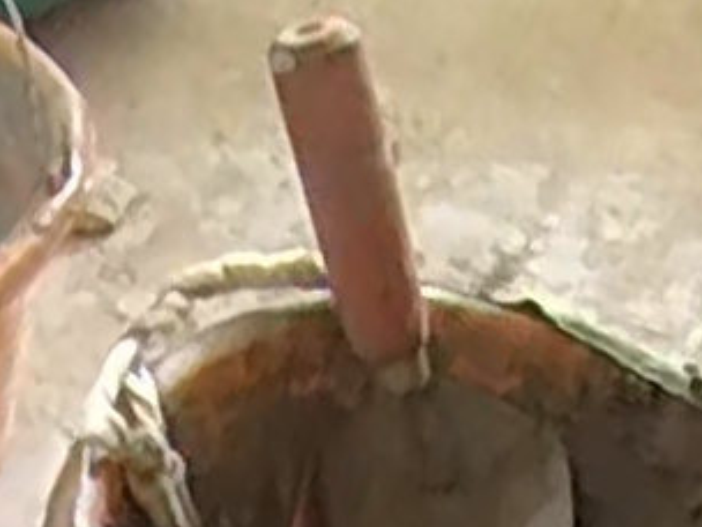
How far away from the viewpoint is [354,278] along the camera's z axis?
1.864 ft

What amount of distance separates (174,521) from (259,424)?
62mm

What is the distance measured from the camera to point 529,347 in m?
0.613

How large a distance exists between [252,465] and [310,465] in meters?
0.022

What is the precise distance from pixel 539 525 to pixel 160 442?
152 millimetres

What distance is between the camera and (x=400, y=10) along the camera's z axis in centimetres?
105.9

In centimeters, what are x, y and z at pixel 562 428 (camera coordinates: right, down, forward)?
(7.6, 6.0, 62.6)

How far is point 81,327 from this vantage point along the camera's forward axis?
0.839m

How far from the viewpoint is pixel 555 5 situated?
104.9cm

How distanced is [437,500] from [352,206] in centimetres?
14.1

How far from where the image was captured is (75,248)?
88.5cm

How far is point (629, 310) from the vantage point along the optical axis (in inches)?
34.76

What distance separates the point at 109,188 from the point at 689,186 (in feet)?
1.031

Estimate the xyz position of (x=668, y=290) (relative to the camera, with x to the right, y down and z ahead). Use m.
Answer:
(0.161, 0.014, 0.887)

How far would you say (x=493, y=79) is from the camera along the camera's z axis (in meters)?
1.023

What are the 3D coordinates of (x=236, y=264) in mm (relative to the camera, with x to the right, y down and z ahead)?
(-40, 0, 606)

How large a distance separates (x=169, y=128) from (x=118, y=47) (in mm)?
64

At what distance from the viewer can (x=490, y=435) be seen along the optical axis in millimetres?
635
